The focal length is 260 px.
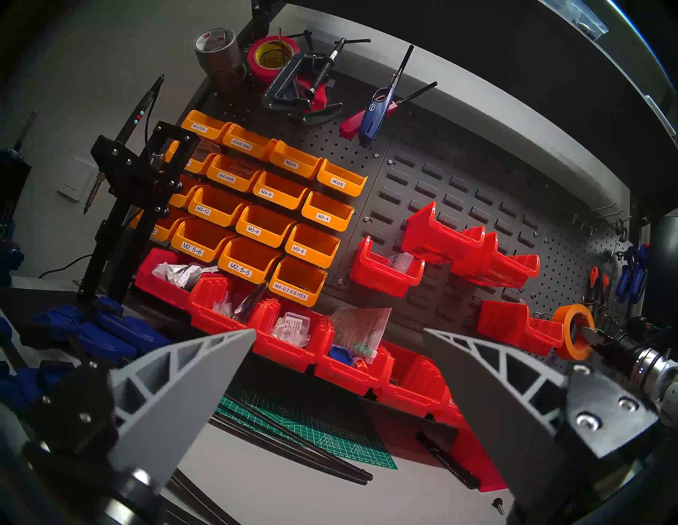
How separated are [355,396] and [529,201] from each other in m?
0.66

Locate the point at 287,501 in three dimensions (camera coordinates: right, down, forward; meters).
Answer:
(-0.050, 0.234, 0.216)

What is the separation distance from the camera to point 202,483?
0.19 meters

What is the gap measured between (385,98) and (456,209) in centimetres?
29.7

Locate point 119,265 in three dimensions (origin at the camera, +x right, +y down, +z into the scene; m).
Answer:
(-0.380, 0.004, 0.396)

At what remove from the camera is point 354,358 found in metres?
0.42

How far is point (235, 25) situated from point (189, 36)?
16.5 centimetres

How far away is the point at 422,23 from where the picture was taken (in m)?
0.54

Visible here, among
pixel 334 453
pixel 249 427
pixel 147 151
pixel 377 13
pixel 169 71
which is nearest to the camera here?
pixel 249 427

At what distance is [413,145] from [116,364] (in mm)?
701

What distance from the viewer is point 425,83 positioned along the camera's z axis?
29.32 inches

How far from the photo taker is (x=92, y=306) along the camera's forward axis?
0.996ft

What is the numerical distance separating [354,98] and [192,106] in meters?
0.40

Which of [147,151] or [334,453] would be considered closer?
[334,453]

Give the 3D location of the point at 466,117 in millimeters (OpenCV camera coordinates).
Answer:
(404, -462, 746)

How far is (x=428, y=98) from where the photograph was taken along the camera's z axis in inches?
29.18

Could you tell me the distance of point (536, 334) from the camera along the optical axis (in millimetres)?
416

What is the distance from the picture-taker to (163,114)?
0.67 meters

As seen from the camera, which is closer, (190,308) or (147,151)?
(190,308)

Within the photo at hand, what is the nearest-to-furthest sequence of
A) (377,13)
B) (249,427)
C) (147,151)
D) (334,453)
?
1. (249,427)
2. (334,453)
3. (147,151)
4. (377,13)

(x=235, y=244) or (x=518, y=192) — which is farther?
(x=518, y=192)

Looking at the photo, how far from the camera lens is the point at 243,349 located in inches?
3.92

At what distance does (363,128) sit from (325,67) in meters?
0.14
